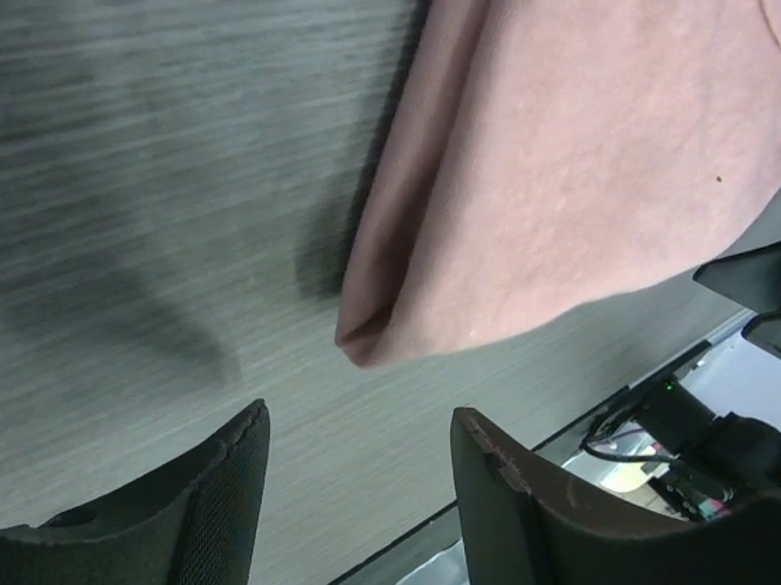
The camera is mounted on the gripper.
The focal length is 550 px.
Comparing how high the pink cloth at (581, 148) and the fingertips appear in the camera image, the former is higher.
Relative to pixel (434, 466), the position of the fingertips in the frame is higher.
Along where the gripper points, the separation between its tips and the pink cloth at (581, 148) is 4.6 centimeters.
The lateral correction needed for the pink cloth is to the right.
